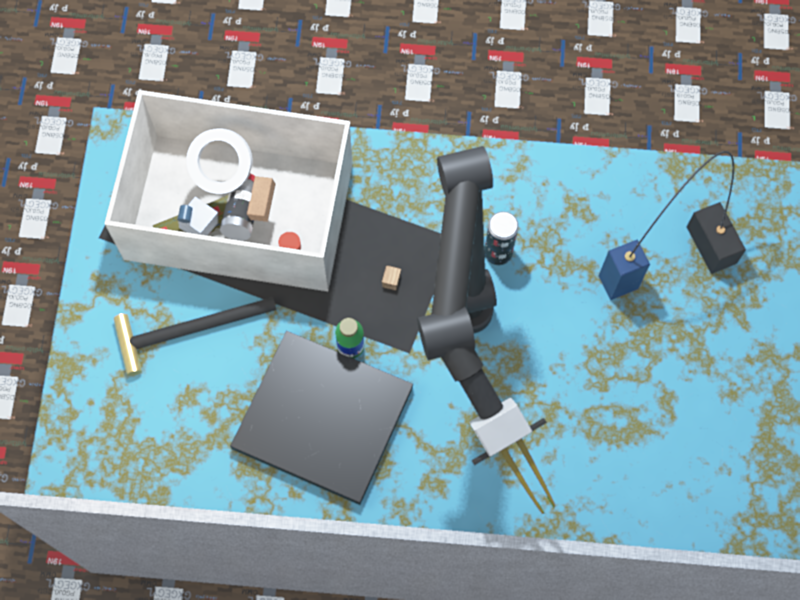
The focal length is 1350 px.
Depth estimate for the hammer at [180, 330], please.
[a] 362 cm [b] 240 cm
Answer: b
is the block at [200, 219] further away than 110 cm from cam
[a] Yes [b] No
Answer: a
What distance separates the hammer at [180, 330] from the can at [501, 238]?
[a] 33 cm [b] 59 cm
Answer: b
I need to know if the spot at [347, 419] is closer than 100 cm to the camera.
[a] Yes [b] No
Answer: b
Estimate depth: the can at [501, 238].
[a] 234 cm [b] 124 cm [c] 65 cm [d] 34 cm
Answer: a
Find the distance between the box at [261, 198] and the camera.
[a] 442 cm [b] 126 cm [c] 236 cm [d] 68 cm
Answer: c
Relative to the camera, is the spot at [762, 151] nearer than the spot at [385, 183]?
[a] Yes [b] No
Answer: b
